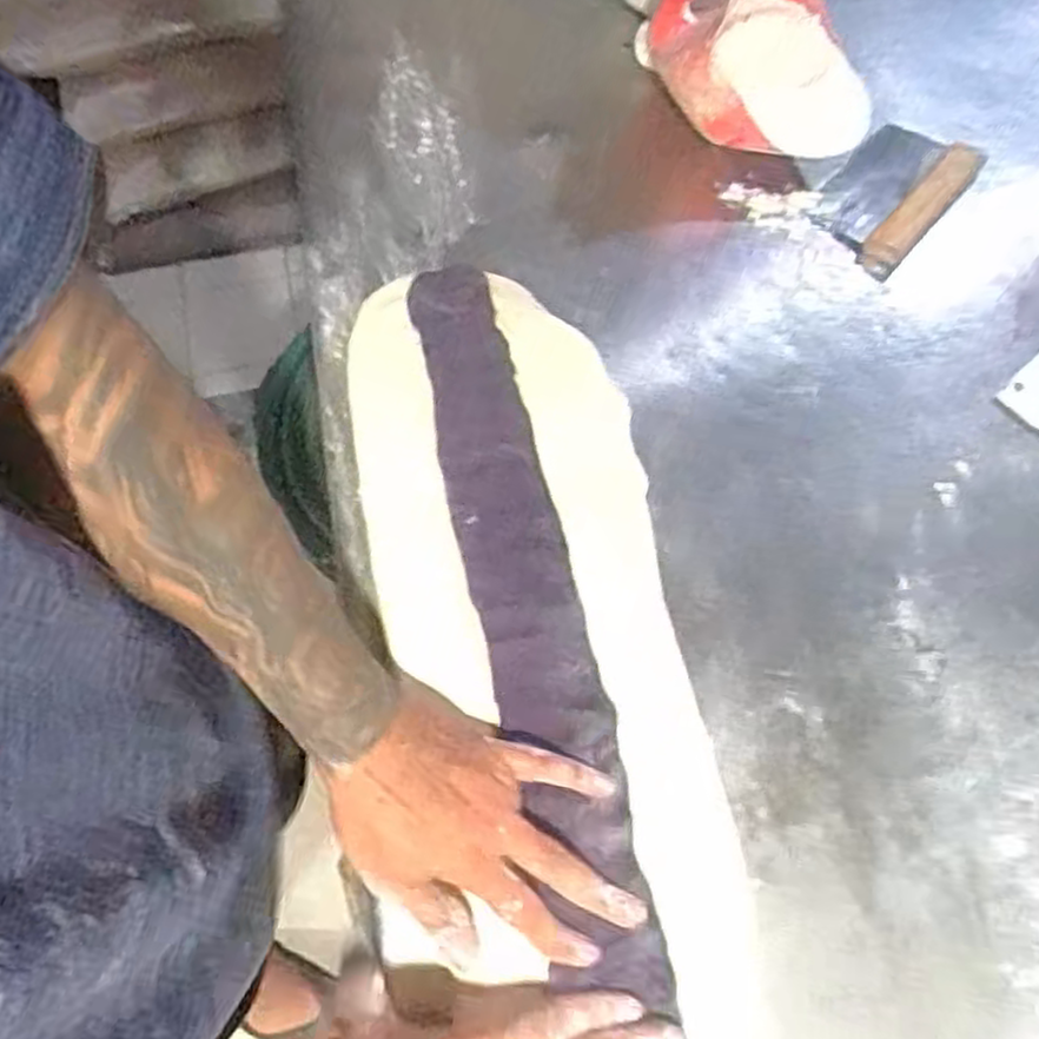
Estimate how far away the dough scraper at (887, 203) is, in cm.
69.0
